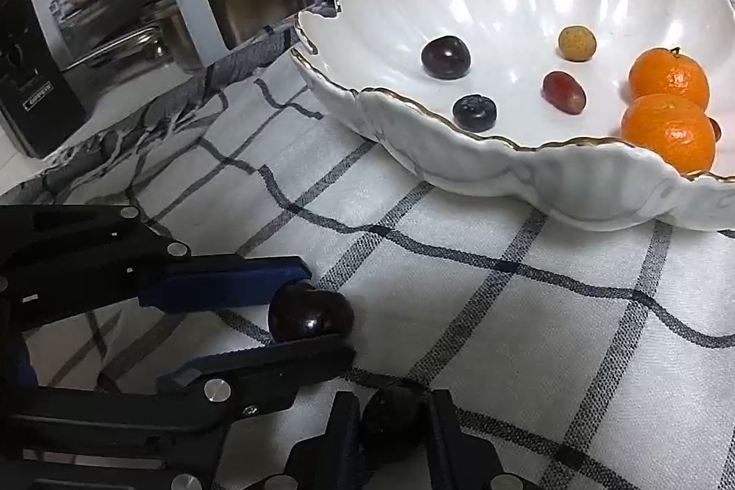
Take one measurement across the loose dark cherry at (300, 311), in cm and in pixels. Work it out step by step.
Actual span ≈ 2.8 cm
Edge pixels: (268, 313), (351, 308)
Span in the image = sqrt((351 - 268)^2 + (313 - 308)^2) = 83 px
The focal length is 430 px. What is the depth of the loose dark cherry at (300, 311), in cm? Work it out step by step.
Distance from the camera = focal length * actual span / span in the image = 430 * 2.8 / 83 = 14.5 cm
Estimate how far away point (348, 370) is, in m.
0.144
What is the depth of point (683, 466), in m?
0.099
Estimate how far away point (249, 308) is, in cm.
16.7
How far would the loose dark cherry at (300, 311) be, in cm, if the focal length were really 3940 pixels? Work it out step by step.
Distance from the camera = focal length * actual span / span in the image = 3940 * 2.8 / 83 = 132.9 cm
